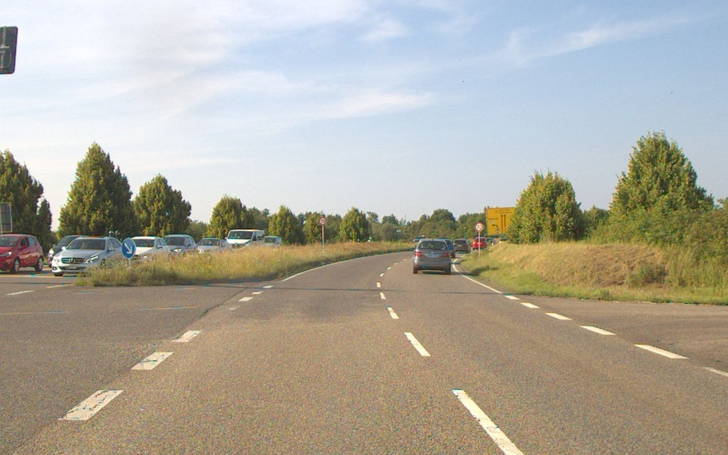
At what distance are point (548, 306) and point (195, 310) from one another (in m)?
8.66

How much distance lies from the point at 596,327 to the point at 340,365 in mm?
7474

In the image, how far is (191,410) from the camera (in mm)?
8056

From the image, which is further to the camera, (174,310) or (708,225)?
(708,225)

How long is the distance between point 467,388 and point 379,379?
106 centimetres

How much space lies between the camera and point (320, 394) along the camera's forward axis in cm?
916

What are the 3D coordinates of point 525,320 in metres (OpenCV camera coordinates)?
(3.21, 1.78, 18.37)

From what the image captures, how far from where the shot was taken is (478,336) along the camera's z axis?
14.9 meters

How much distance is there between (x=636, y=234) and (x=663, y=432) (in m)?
27.3

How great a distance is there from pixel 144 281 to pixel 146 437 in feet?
68.8

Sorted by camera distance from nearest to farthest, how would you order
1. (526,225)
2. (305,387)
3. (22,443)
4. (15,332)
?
(22,443) → (305,387) → (15,332) → (526,225)

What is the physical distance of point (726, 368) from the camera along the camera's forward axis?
11707 millimetres

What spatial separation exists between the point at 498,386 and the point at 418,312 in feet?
32.9

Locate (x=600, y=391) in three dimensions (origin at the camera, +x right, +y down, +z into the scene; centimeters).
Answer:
(248, 164, 968)

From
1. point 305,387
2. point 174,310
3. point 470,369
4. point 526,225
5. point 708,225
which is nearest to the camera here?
point 305,387

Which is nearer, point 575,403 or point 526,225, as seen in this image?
point 575,403

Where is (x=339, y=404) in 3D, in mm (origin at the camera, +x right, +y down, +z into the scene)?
(-228, 1584, 8565)

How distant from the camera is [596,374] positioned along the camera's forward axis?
10.9 meters

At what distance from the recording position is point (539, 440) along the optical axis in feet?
23.4

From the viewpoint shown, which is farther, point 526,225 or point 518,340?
point 526,225

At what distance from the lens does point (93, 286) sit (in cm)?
2631

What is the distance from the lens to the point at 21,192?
6535 cm

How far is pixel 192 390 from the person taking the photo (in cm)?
924
